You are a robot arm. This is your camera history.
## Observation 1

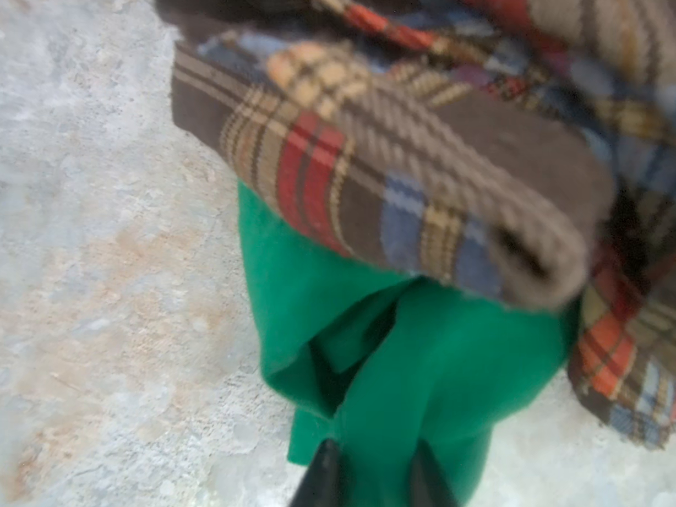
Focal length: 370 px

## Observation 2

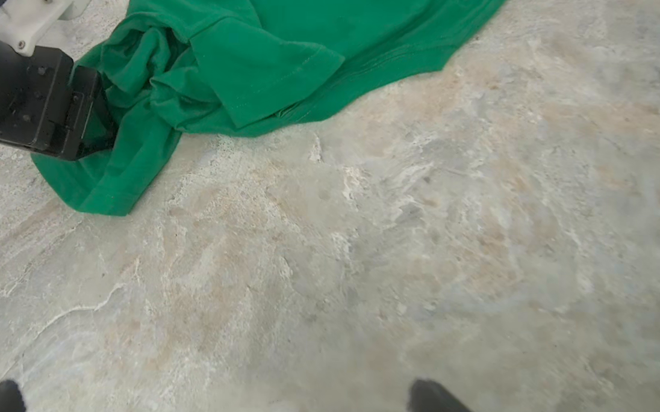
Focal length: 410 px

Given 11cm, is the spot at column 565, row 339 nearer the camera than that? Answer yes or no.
No.

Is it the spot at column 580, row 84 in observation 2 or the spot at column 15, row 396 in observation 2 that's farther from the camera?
The spot at column 580, row 84 in observation 2 is further.

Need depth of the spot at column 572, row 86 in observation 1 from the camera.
It's roughly 6.1cm from the lens.

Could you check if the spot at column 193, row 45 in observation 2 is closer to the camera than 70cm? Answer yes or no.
Yes.

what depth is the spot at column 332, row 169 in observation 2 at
Approximately 31.3cm.

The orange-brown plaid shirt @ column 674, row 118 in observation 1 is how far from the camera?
Approximately 5.2cm.

